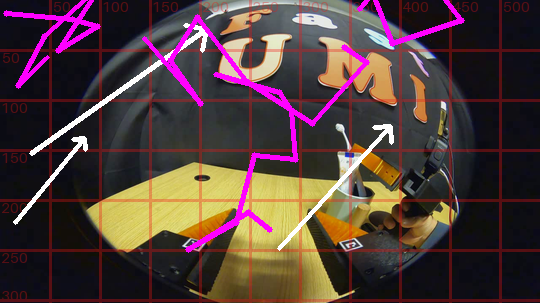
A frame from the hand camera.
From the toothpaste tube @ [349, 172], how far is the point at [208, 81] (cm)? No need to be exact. 65
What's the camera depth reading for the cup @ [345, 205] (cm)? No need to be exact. 21
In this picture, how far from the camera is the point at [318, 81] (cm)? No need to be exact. 41
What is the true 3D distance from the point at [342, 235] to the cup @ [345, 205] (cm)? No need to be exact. 16
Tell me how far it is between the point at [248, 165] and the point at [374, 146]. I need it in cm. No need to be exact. 56
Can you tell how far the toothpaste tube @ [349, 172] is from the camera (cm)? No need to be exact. 23
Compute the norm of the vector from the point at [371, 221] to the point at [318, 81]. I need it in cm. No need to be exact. 55
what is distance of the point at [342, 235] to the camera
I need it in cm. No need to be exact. 8
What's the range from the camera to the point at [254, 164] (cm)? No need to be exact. 57
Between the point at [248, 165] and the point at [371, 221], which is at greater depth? point at [248, 165]
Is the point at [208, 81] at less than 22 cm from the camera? nope
